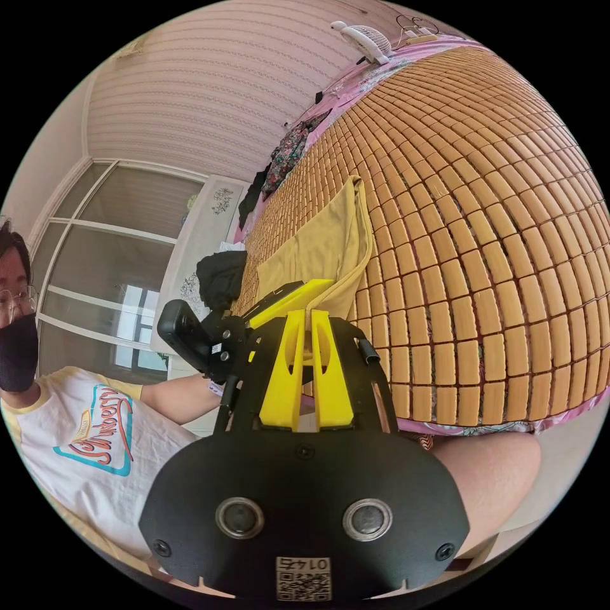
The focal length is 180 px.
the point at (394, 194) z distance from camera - 20.0 cm
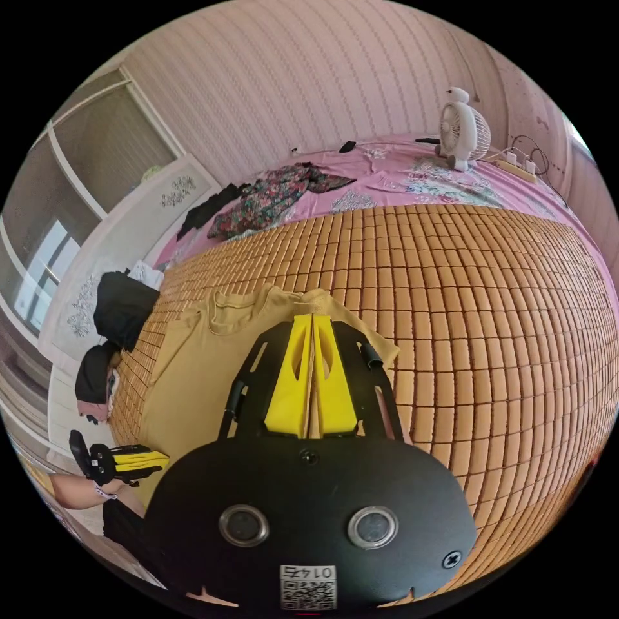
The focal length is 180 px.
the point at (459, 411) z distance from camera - 13.7 cm
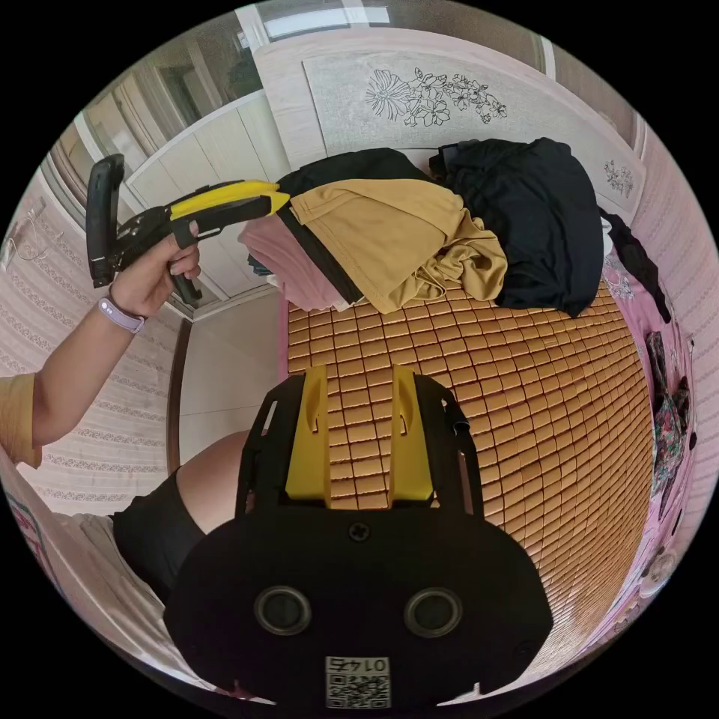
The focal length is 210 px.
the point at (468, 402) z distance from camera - 26.3 cm
